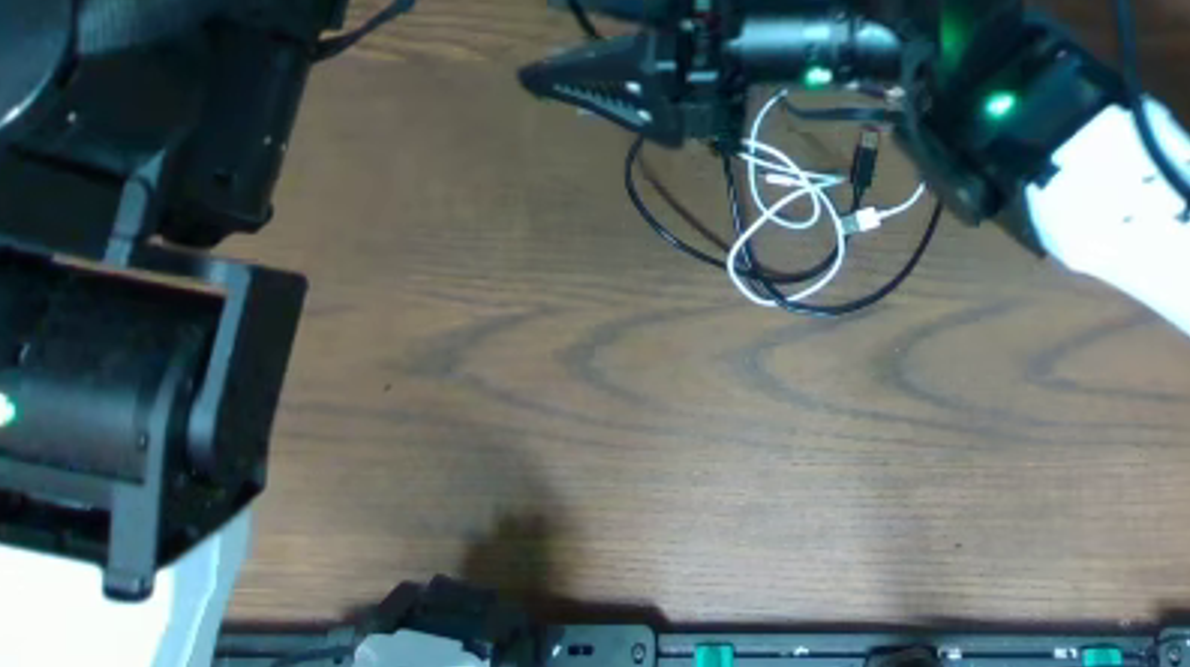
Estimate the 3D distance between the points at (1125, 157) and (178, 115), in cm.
34.6
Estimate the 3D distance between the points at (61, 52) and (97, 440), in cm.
10.9
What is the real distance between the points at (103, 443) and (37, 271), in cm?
5.3
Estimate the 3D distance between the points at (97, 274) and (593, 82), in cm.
30.2
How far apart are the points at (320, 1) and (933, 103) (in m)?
0.282
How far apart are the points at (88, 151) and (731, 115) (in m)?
0.342
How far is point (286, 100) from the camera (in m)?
0.369
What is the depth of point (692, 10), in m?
0.597
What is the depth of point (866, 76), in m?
0.610
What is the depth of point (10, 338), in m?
0.335
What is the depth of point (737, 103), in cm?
63.1
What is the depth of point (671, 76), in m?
0.595
